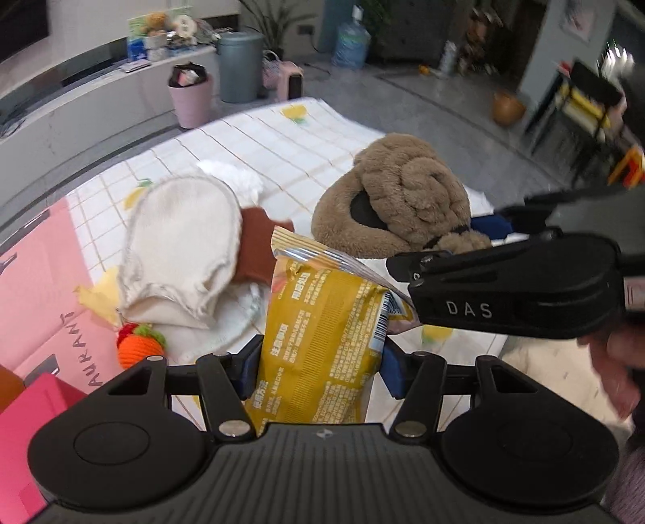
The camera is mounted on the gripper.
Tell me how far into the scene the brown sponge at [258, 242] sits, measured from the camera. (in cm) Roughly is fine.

About 26cm.

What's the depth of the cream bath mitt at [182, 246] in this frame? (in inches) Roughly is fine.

About 10in.

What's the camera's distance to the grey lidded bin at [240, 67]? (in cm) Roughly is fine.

About 124cm.

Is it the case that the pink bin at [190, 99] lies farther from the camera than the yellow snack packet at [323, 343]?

Yes.

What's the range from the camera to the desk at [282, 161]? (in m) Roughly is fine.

About 0.40m.

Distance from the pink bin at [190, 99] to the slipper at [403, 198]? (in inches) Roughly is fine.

About 51in.

